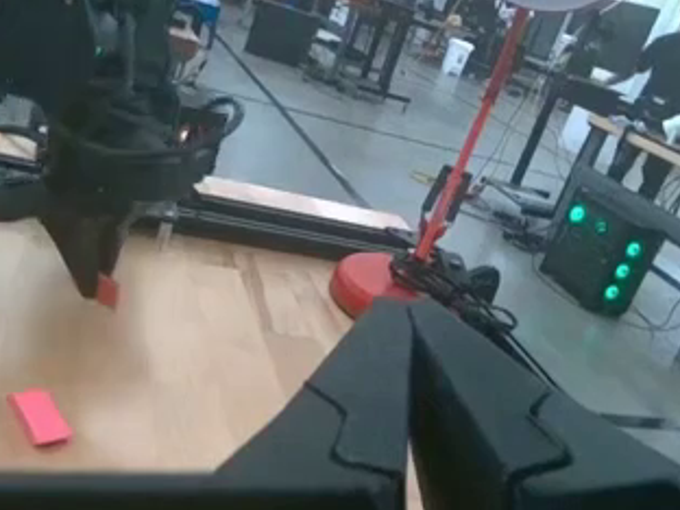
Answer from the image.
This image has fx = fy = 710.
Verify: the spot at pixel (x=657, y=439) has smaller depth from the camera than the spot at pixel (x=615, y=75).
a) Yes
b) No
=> a
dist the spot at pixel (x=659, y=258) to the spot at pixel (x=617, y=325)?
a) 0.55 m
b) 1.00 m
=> a
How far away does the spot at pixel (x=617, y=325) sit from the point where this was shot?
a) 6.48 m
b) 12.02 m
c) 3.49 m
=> c
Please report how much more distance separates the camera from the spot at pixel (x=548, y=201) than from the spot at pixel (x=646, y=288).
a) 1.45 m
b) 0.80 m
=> b
